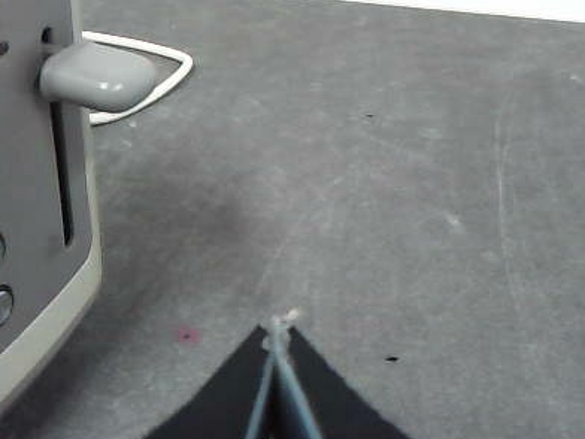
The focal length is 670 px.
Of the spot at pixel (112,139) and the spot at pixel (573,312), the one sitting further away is the spot at pixel (112,139).
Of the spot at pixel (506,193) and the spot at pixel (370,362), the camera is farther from the spot at pixel (506,193).
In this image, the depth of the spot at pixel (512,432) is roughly 26.4 cm.
